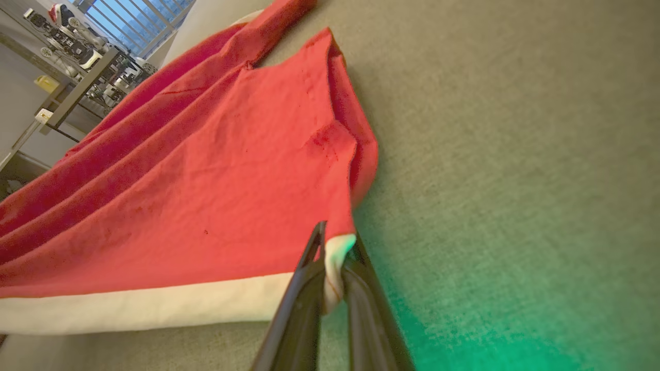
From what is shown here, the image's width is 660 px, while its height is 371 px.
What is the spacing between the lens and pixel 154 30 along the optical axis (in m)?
2.626

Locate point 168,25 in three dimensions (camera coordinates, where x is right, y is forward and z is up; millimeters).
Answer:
(-1720, 2634, 1681)

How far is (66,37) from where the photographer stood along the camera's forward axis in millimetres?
1731

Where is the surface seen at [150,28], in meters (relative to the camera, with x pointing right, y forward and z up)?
(-1.895, 2.598, 1.639)

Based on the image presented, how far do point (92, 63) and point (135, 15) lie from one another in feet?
3.267

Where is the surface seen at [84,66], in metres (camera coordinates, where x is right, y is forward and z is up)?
(-1.901, 1.872, 0.909)

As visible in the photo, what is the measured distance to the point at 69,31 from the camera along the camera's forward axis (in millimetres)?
1741

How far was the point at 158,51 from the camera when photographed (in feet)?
8.952

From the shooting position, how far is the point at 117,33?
100.39 inches

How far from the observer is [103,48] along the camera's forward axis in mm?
1919

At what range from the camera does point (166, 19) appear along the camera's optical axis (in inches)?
101.98

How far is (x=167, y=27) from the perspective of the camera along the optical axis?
2.636 metres

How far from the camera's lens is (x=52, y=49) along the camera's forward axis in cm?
173.5
